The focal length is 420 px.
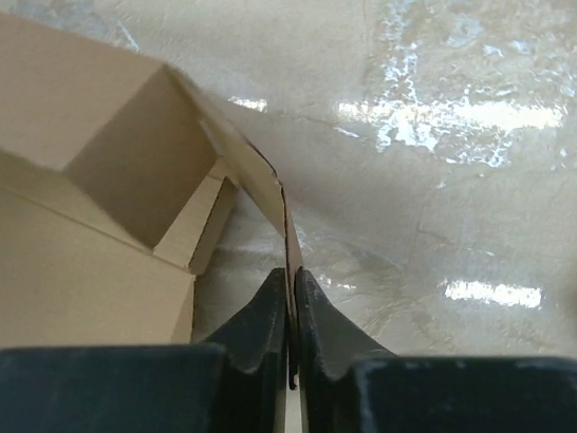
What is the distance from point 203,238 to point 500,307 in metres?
0.16

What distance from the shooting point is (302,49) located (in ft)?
0.71

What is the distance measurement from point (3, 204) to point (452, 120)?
0.25 meters

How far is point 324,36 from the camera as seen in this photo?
212 mm

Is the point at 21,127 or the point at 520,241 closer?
the point at 21,127

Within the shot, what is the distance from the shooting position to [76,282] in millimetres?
229

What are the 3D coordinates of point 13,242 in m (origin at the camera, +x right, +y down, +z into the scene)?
(-0.159, 0.015, 0.241)

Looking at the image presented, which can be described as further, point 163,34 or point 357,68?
point 163,34

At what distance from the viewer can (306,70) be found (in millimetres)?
216

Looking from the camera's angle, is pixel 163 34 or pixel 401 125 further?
pixel 163 34

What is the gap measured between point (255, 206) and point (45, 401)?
20.1 cm

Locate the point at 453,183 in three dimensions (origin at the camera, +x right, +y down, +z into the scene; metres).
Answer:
(0.083, -0.017, 0.206)

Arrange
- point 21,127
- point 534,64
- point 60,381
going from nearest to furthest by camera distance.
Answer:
point 60,381, point 21,127, point 534,64

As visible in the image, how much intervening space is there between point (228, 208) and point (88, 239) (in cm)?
7.9

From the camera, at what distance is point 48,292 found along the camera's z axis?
234mm

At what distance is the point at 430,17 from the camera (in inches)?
7.87

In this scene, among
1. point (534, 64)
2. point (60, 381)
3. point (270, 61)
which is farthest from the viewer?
point (270, 61)

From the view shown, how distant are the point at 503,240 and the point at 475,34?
3.95 inches

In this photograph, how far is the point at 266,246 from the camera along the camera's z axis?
23.2 centimetres

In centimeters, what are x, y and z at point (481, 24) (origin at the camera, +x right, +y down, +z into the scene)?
(9.1, -9.0, 19.5)

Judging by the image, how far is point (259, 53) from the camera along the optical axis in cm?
22.1

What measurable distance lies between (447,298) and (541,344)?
5.2cm

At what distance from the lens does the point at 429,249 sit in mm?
212
